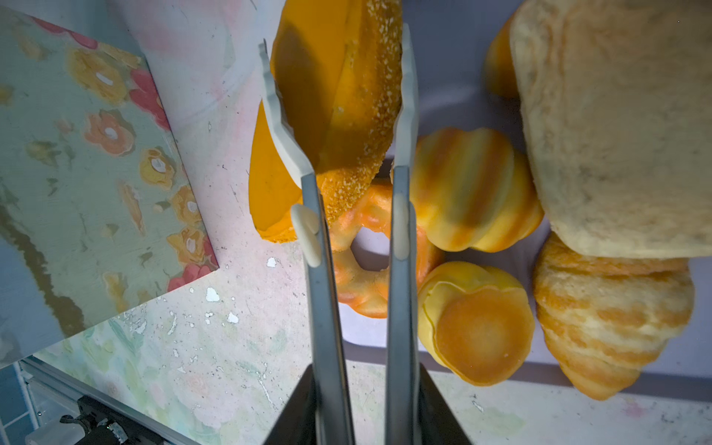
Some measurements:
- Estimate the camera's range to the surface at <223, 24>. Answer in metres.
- 0.212 m from the camera.
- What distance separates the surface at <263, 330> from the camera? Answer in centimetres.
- The camera is 28.2 cm from the surface at <263, 330>.
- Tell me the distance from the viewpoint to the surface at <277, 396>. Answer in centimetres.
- Looks like 30.0 cm.
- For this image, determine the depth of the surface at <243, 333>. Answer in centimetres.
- About 29.3 cm.
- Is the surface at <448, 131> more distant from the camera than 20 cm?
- No
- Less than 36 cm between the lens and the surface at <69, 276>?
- Yes
